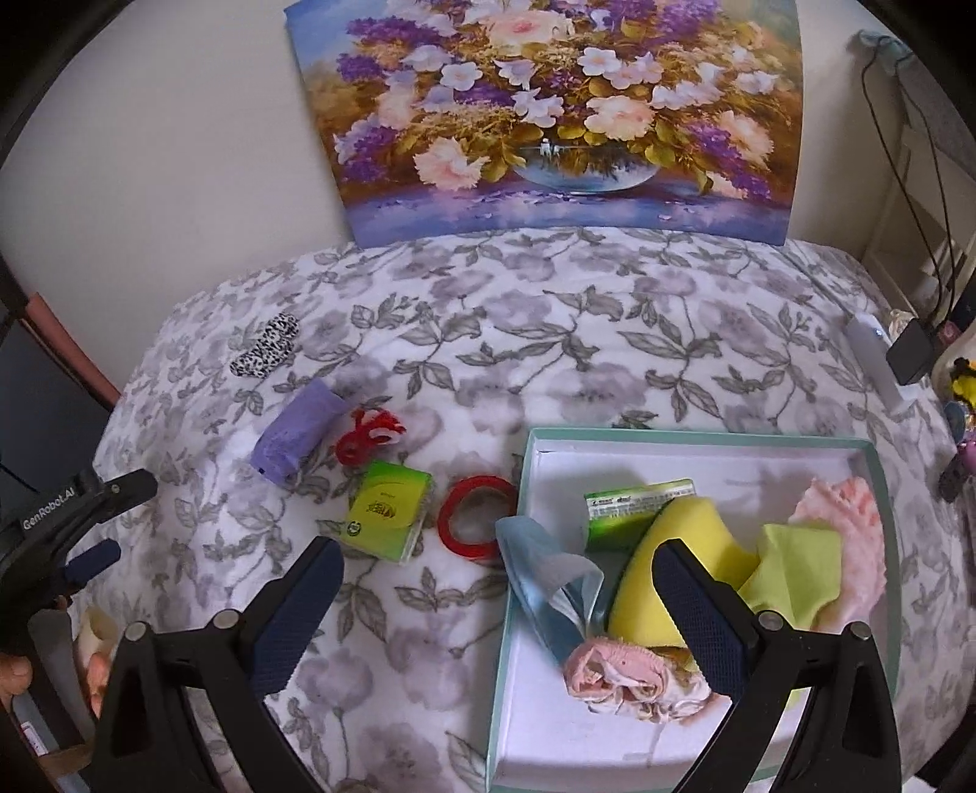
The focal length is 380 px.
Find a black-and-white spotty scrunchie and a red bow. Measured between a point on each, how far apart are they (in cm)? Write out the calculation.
Black-and-white spotty scrunchie: pixel (267, 345), depth ≈ 34.1 cm
Red bow: pixel (366, 434), depth ≈ 27.1 cm
Offset across the image ≈ 17.3 cm
Depth offset = 34.1 - 27.1 = 7.0 cm
Straight-line distance = √(offset across the image² + depth offset²) = √(17.3² + 7.0²) = 18.7 cm
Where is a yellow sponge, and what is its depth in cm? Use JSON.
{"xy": [693, 526], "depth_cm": 15.1}
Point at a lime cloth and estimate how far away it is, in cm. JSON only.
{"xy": [790, 568], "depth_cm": 15.9}
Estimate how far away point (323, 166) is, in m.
0.40
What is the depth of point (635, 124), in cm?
28.9
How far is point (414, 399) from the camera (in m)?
0.31
